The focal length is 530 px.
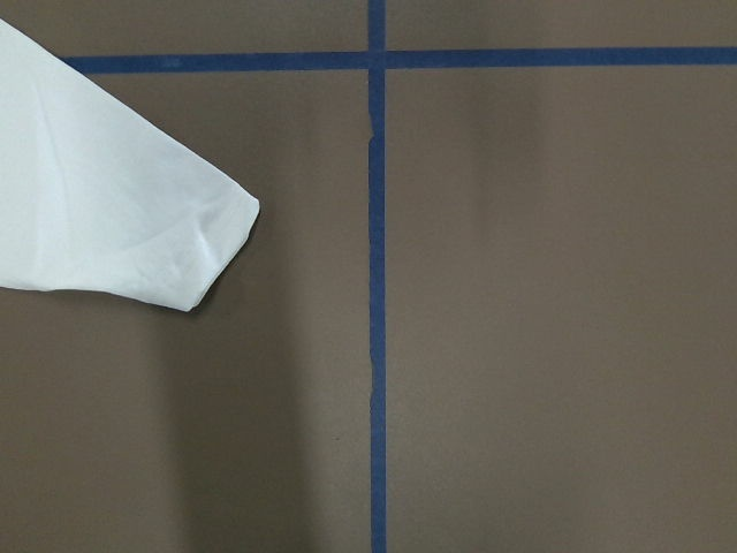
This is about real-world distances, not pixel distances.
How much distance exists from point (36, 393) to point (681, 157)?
426 mm

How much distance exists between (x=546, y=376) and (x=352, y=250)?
0.145 metres

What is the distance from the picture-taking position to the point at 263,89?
315 millimetres

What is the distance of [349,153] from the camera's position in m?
0.319

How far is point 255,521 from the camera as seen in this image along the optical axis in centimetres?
35.0

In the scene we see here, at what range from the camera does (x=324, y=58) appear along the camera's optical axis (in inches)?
12.26

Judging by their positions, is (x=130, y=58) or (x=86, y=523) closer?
(x=130, y=58)

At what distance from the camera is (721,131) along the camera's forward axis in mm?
313

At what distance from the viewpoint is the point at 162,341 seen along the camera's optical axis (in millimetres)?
337

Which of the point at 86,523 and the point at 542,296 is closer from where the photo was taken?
the point at 542,296

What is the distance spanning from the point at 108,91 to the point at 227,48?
0.076 metres

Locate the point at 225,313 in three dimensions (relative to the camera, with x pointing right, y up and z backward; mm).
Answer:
(-91, -25, -334)

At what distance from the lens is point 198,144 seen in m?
0.321

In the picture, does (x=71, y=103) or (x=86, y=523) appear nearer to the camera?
(x=71, y=103)

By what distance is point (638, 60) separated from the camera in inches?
12.14

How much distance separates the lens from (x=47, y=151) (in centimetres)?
32.3

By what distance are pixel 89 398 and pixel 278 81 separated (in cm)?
23.3

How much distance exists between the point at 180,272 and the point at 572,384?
25.3 centimetres

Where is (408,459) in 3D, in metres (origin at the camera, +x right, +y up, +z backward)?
(0.025, -0.119, -0.343)

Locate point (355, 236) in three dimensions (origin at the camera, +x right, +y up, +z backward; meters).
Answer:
(-0.009, 0.023, -0.325)

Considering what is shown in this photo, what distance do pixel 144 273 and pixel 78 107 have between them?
10.6 cm
